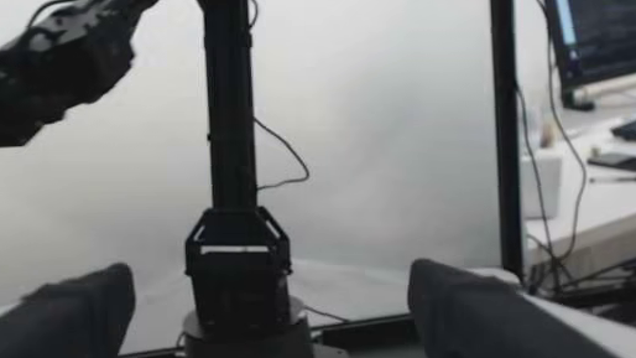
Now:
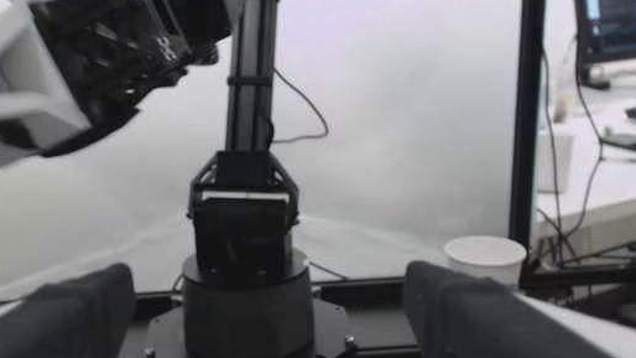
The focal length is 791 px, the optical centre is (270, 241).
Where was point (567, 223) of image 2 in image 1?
[559, 248]
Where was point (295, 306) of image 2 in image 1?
[295, 354]
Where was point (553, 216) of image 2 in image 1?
[544, 241]
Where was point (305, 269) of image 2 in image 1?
[302, 317]
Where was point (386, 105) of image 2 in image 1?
[371, 148]
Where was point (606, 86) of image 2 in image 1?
[591, 107]
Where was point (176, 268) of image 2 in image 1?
[178, 324]
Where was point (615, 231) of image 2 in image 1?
[609, 250]
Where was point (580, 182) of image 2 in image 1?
[569, 206]
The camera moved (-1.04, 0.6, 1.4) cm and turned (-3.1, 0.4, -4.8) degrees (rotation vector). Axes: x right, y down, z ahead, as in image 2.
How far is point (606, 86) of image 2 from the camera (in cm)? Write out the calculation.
Match in image 1: (591, 107)
Lens distortion: small
Without the rotation = (591, 107) rotated by (3.1, -0.4, 4.8) degrees = (600, 90)
Parallax in x = 600 − 606 = -6 px, too small to triangulate
Depth ≈ 173.0 cm
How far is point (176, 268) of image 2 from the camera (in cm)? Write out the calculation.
Match in image 1: (178, 324)
Lens distortion: small
Without the rotation = (178, 324) rotated by (3.1, -0.4, 4.8) degrees = (168, 273)
Parallax in x = 168 − 176 = -8 px, too small to triangulate
Depth ≈ 95.5 cm
